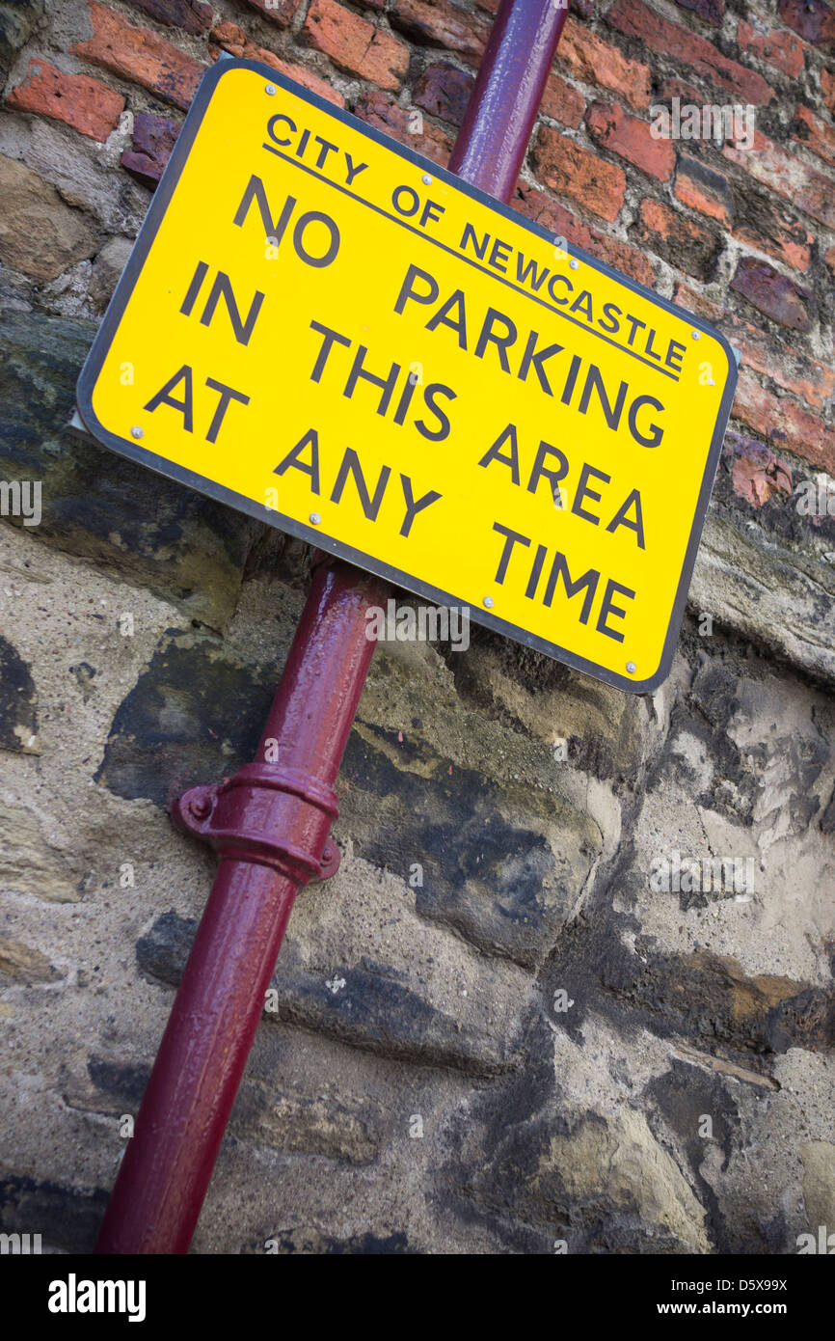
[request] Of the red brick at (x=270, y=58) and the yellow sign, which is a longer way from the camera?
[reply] red brick
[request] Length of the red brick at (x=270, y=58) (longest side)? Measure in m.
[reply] 0.18
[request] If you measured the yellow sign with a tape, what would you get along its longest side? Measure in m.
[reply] 0.69
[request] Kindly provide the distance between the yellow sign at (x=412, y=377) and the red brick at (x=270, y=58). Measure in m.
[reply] 0.52
